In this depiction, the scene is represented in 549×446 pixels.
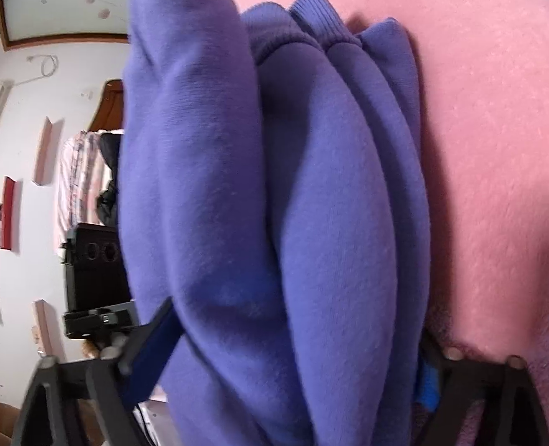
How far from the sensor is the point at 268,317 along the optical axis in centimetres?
7.8

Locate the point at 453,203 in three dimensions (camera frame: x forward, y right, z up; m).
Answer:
(0.069, 0.059, 0.007)

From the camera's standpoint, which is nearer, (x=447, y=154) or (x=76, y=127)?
(x=447, y=154)

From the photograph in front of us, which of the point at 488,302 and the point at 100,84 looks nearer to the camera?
the point at 488,302

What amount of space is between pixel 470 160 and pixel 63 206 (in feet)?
4.270

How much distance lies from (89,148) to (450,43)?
1.312 metres

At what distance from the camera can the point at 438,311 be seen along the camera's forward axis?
7.3cm

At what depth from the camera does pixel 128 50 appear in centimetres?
169.9

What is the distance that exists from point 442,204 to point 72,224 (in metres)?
1.254

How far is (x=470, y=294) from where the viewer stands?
0.062 meters

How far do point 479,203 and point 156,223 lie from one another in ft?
0.378

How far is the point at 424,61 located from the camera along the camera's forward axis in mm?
70

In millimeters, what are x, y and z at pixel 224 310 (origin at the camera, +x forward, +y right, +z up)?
(76, -16, -27)

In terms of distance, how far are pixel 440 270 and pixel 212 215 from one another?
0.252 ft

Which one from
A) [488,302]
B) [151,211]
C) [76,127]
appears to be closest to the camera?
[488,302]

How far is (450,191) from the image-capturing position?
2.74 inches

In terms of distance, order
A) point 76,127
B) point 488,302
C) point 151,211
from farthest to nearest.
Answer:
1. point 76,127
2. point 151,211
3. point 488,302

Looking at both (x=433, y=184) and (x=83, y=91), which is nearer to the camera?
(x=433, y=184)

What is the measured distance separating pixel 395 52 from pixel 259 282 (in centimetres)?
10.2

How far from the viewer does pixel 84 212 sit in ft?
2.980

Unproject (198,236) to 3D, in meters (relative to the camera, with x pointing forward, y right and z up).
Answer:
(0.071, -0.022, -0.004)

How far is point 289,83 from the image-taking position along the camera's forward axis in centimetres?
7.3

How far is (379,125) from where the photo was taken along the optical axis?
0.250ft
